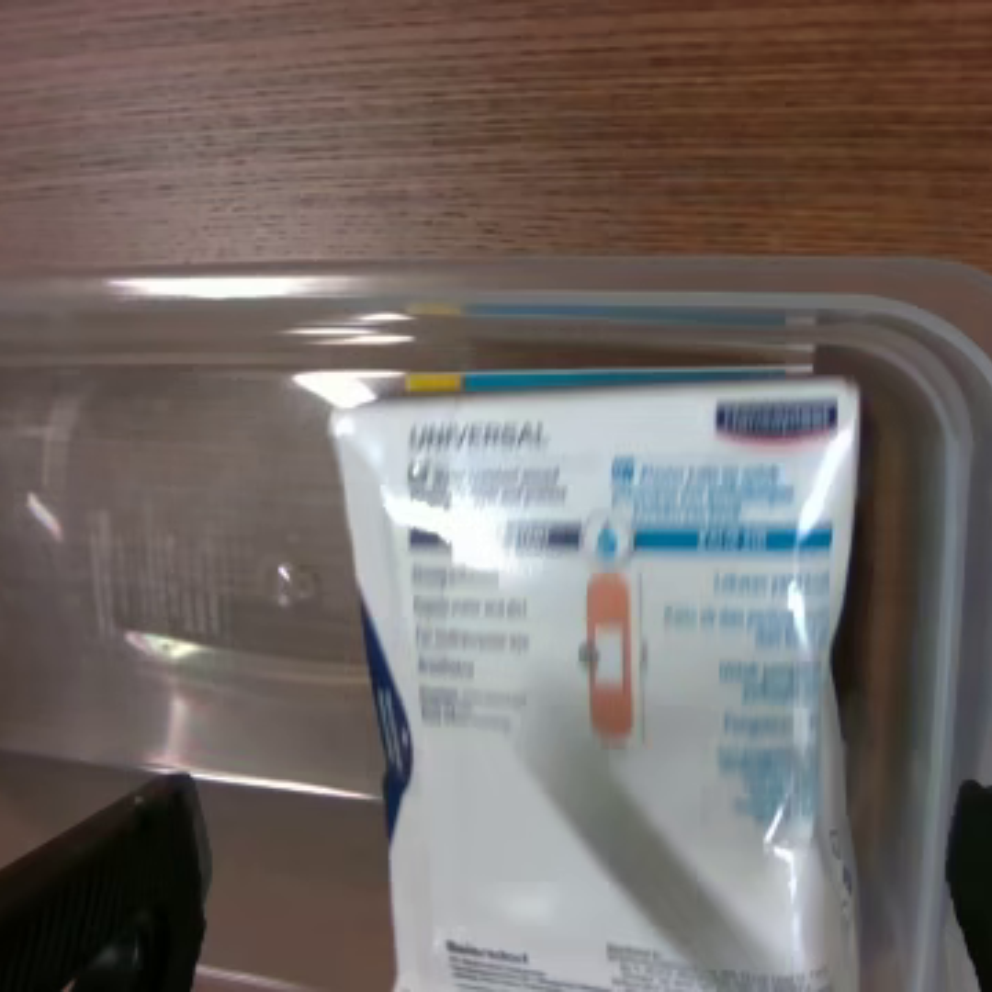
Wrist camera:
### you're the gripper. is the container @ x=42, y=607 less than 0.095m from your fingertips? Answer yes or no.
no

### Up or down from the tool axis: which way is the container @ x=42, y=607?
down

